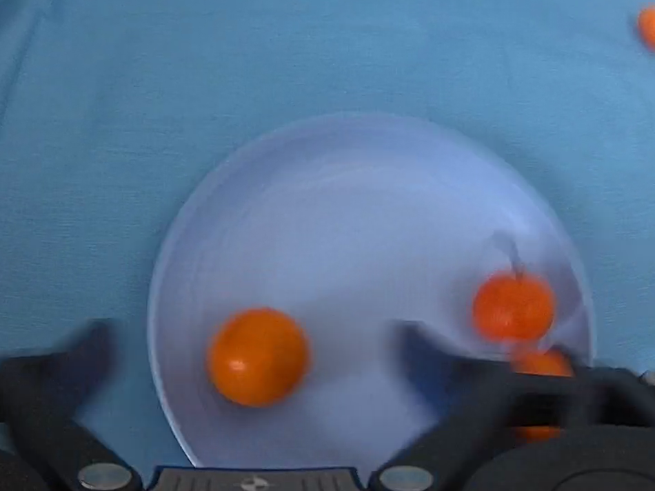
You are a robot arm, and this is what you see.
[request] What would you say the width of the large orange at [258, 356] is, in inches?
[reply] 1.6 in
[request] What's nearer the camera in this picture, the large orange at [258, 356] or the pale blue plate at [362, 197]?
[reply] The large orange
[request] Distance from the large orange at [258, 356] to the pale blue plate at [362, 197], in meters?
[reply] 0.095 m
